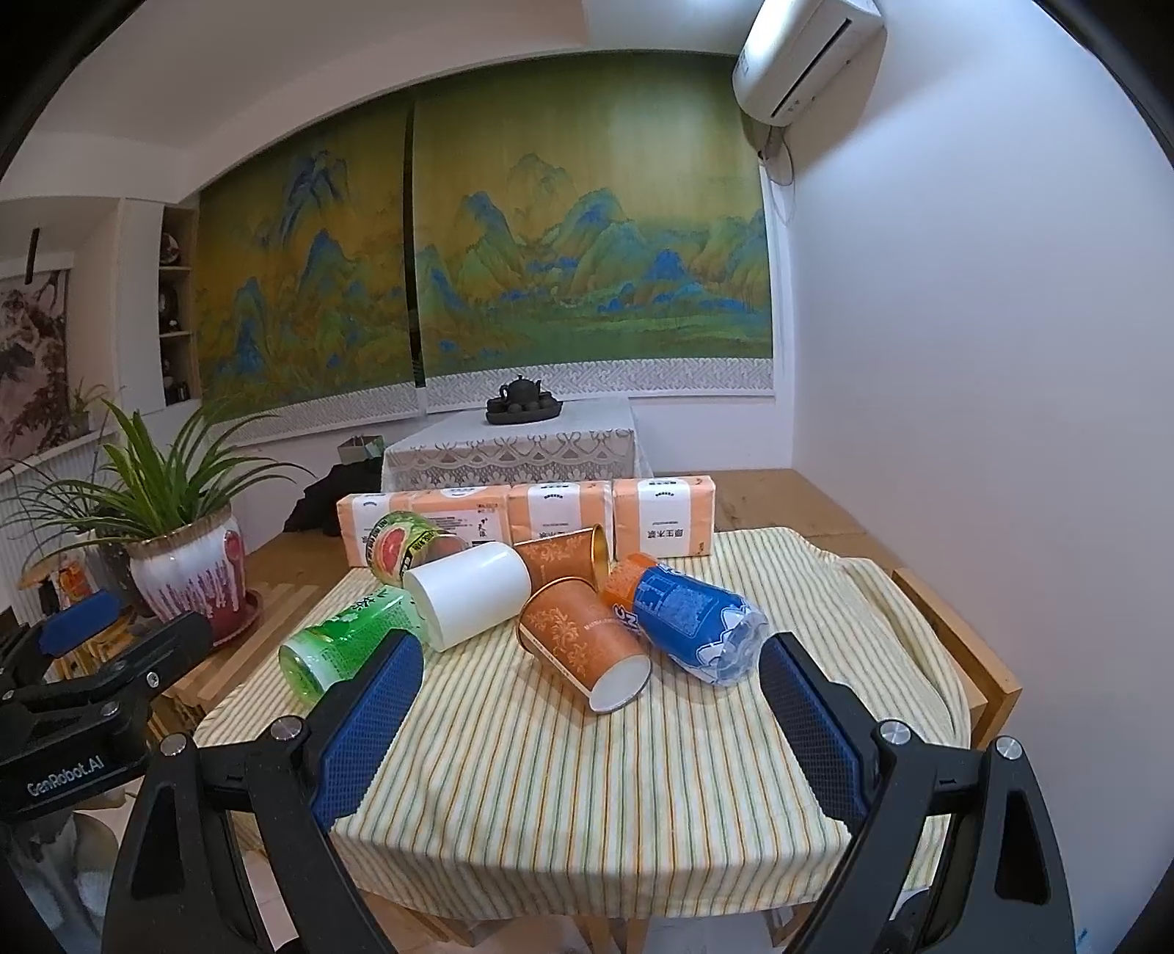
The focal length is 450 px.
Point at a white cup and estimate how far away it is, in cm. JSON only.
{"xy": [470, 591], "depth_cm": 35.8}
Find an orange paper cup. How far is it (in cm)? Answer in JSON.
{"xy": [564, 624], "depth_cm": 30.1}
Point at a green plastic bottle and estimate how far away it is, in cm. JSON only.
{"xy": [332, 650], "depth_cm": 27.3}
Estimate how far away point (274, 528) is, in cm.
205.6
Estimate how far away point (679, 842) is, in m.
0.191
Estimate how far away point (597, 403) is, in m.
1.661
